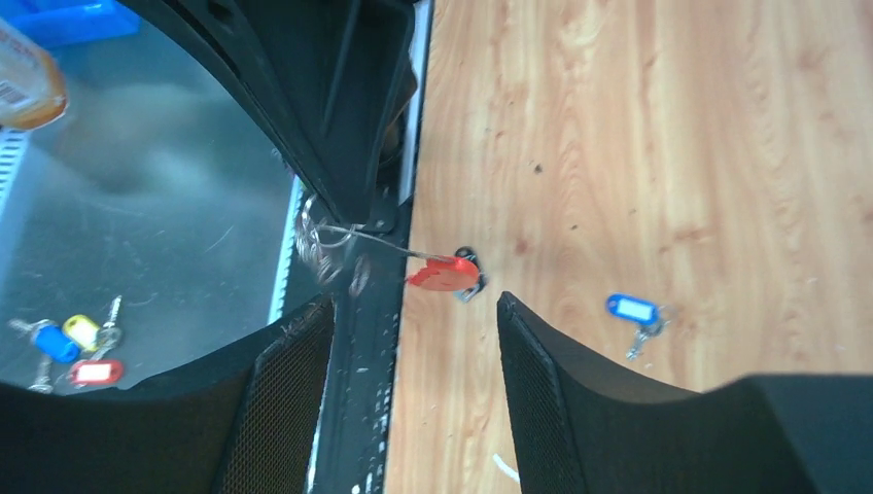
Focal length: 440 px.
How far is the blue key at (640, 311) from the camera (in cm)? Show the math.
Real size ≈ 5.1 cm
Edge pixels: (606, 300), (659, 318)
Size in the image = √((659 - 606)² + (318 - 300)²) = 56 px
Depth = focal length × real size / size in the image = 440 × 5.1 / 56 = 40.1 cm
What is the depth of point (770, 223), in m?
0.443
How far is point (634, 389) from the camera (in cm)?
6.9
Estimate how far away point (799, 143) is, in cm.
46.6
